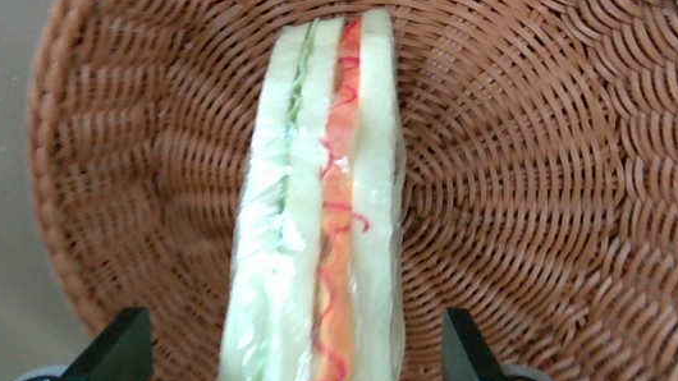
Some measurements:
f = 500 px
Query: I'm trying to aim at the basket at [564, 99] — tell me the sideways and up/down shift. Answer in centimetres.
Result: 10.8 right and 6.8 up
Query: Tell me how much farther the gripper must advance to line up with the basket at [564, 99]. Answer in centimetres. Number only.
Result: 5.5
